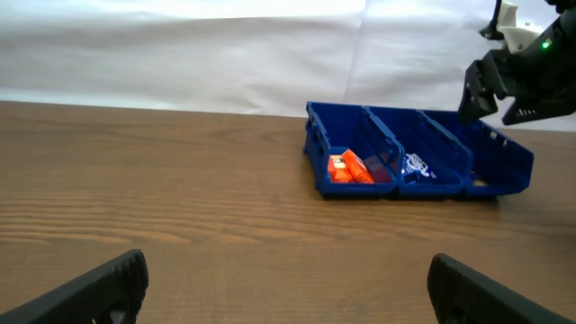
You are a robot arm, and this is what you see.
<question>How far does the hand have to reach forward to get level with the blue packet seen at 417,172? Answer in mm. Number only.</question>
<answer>299</answer>
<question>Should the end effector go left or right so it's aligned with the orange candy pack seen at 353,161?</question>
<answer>right</answer>
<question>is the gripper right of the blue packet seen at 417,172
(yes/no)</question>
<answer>No</answer>
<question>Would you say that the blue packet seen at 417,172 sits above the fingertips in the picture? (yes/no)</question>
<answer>Yes</answer>
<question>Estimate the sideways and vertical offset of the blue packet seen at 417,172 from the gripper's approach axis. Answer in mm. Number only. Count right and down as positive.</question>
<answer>170, 120</answer>
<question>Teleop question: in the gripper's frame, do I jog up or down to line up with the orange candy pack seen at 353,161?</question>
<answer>down</answer>
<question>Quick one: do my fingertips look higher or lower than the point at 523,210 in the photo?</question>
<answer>Lower</answer>
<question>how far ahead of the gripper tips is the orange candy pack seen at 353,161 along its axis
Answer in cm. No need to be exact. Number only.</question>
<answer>32</answer>
